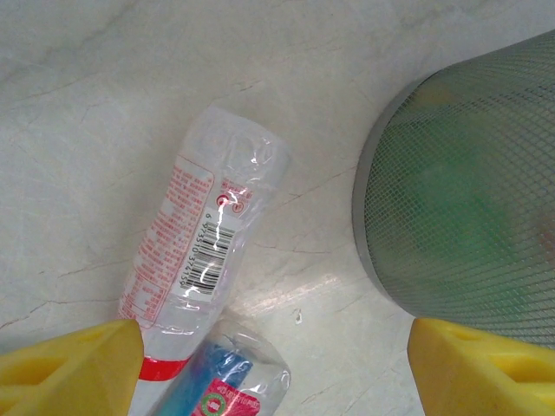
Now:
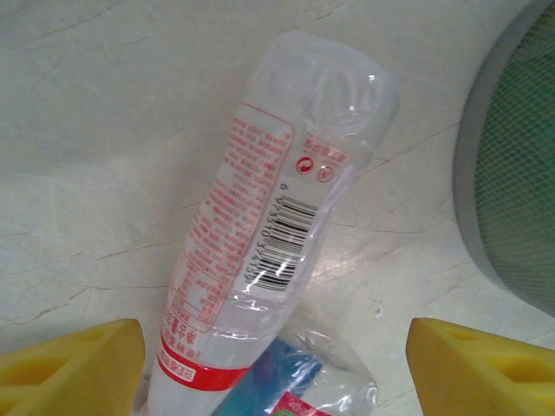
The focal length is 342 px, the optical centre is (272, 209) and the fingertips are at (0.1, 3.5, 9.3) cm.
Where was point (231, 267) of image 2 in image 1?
[170, 275]
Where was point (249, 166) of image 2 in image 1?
[183, 201]
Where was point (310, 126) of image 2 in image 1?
[226, 173]
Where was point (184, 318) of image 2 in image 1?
[132, 318]
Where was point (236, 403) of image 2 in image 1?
[175, 393]
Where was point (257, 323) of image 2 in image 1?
[190, 320]
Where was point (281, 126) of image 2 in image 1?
[205, 173]
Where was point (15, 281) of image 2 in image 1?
out of view
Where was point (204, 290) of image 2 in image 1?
[148, 295]
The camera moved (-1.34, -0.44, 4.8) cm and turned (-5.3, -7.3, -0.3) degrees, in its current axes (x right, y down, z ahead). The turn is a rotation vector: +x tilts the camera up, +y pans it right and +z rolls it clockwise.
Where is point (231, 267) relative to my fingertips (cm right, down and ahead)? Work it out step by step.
Same point in image 1: (170, 275)
Lens distortion: small
Corrected for the turn = (170, 275) rotated by (5.3, 7.3, 0.3) degrees = (217, 241)
Shift in y = 241 − 267 = -26 px
Pixels from centre = 241 − 209 = 32 px
Depth = (focal length × move down − pixels from centre × move ahead) / shift = (342 × (-0.44) − 32 × 4.8) / (-26) = (-150.48 − 153.6) / (-26) = -304.08 / (-26) = 11.7 cm
Right of the camera = (x − centre x) × depth / focal length = (231 − 272) × 11.7 / 342 = -1.4 cm
Down from the camera = (y − centre y) × depth / focal length = (267 − 209) × 11.7 / 342 = 2.0 cm
From the fingertips = (right, down, depth) − fingertips = (-1.4, 2.0, 11.7) − (0.1, 3.5, 9.3) = (-1.5, -1.5, 2.4) cm
Between the fingers? no
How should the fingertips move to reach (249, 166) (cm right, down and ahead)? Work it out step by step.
Same point in image 1: (183, 201)
Lens distortion: small
Corrected for the turn = (183, 201) rotated by (5.3, 7.3, 0.3) degrees = (228, 169)
Shift in x = 228 − 249 = -21 px
Pixels from centre = 228 − 272 = -44 px
Depth = (focal length × move right − pixels from centre × move ahead) / shift = (342 × (-1.34) − (-44) × 4.8) / (-21) = (-458.28 − (-211.2)) / (-21) = -247.08 / (-21) = 11.8 cm
Right of the camera = (x − centre x) × depth / focal length = (249 − 272) × 11.8 / 342 = -0.8 cm
Down from the camera = (y − centre y) × depth / focal length = (166 − 209) × 11.8 / 342 = -1.5 cm
From the fingertips = (right, down, depth) − fingertips = (-0.8, -1.5, 11.8) − (0.1, 3.5, 9.3) = (-0.9, -5.0, 2.5) cm
Between the fingers? no
